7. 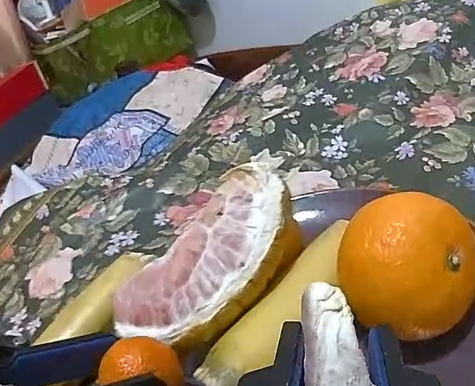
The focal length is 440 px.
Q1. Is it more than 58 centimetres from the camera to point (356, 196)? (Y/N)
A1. N.

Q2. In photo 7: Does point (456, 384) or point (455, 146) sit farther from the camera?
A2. Point (455, 146).

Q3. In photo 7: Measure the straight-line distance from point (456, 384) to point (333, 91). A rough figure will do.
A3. Approx. 33 centimetres.

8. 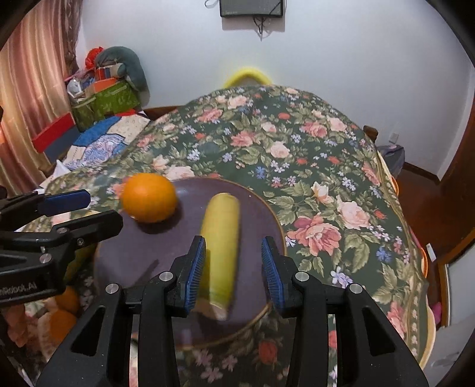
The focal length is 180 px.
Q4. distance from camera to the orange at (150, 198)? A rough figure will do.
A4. Approx. 17 centimetres.

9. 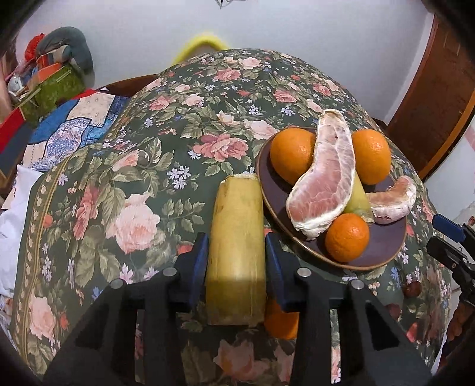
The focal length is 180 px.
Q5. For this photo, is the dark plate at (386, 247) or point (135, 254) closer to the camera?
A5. Point (135, 254).

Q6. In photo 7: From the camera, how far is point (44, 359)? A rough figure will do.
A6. Approx. 16 centimetres.

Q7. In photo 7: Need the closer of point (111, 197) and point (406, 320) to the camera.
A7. Point (406, 320).

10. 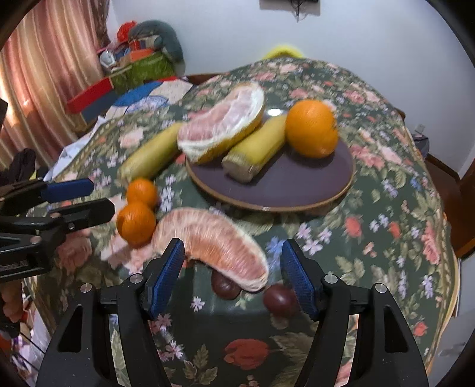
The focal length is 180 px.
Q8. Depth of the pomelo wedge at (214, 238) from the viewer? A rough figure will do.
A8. Approx. 13 centimetres.

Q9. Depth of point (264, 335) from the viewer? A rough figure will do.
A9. Approx. 10 centimetres.

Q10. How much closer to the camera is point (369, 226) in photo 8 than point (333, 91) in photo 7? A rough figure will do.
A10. 24 centimetres.

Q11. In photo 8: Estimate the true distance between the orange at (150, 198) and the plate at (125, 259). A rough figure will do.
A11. Approx. 7 centimetres.

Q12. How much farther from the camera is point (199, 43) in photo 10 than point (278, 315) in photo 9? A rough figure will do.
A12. 102 centimetres.

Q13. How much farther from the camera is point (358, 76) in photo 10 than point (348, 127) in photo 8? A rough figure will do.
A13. 50 centimetres.

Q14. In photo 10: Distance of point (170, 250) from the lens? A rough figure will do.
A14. Approx. 10 centimetres.

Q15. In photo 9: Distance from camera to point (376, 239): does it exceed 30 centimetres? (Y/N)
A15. N.

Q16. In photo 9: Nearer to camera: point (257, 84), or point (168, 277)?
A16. Point (168, 277).

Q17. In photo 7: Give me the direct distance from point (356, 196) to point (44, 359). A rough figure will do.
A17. Approx. 20 centimetres.

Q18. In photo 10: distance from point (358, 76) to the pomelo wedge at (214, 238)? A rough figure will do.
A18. Approx. 148 centimetres.

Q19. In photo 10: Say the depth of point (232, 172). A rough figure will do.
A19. Approx. 18 centimetres.

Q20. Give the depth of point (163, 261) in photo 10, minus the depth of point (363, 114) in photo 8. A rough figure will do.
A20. -93 centimetres.

